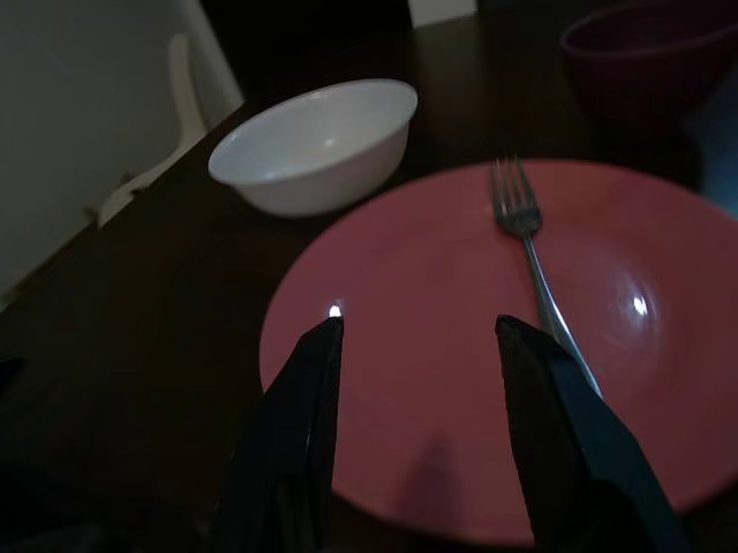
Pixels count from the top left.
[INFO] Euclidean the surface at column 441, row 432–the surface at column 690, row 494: 75 millimeters.
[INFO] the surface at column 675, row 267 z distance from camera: 193 millimeters.
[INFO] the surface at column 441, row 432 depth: 170 millimeters.
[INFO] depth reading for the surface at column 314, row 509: 69 millimeters.
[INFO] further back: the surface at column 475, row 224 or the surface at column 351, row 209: The surface at column 351, row 209.
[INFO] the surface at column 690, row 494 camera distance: 125 millimeters.
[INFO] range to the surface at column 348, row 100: 400 millimeters.
